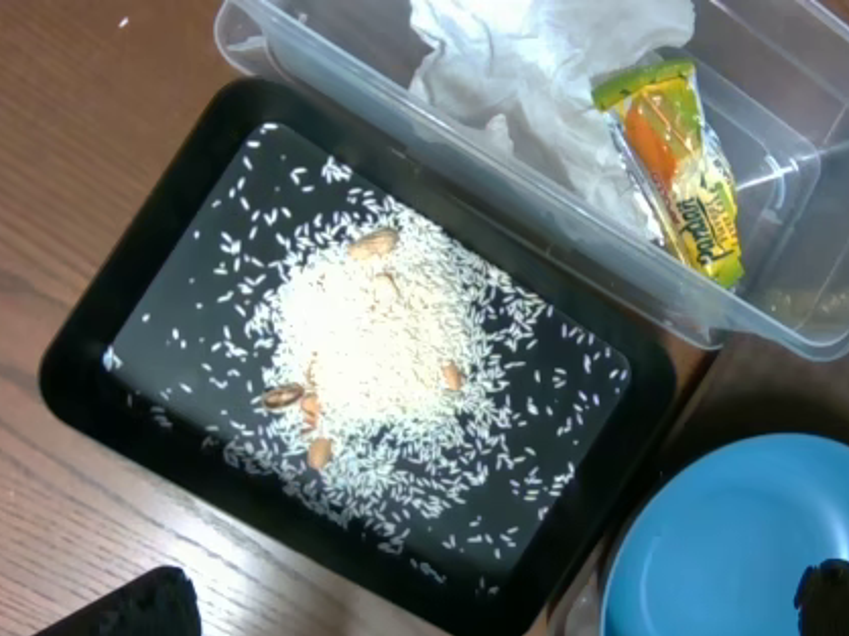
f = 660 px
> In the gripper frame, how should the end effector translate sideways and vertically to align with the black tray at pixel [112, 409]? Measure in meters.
0.197m to the left; 0.096m down.
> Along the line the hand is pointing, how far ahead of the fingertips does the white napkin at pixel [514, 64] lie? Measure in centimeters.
29.8cm.
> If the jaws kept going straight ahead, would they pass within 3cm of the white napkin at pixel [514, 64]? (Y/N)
N.
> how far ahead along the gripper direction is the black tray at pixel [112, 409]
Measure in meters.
0.222m.
